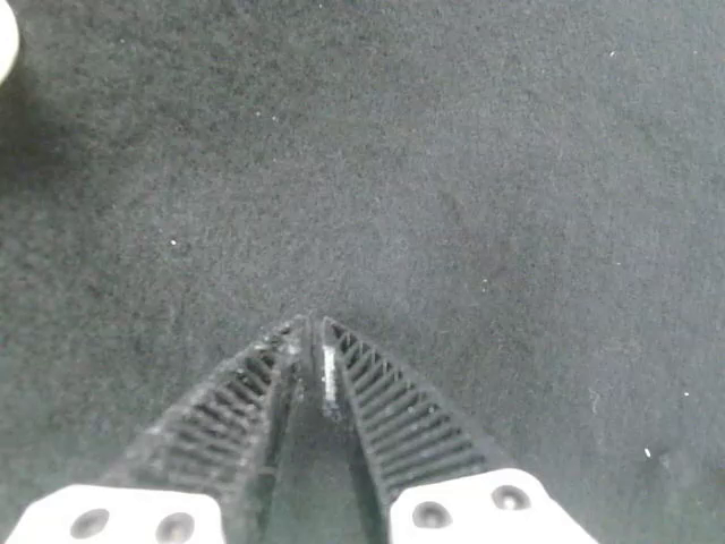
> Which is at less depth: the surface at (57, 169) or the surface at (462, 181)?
surface at (57, 169)
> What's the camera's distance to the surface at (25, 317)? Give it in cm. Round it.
13
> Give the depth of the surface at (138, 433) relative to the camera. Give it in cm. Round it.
13
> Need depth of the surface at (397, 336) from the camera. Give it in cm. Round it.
16
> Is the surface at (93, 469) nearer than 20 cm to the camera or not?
Yes
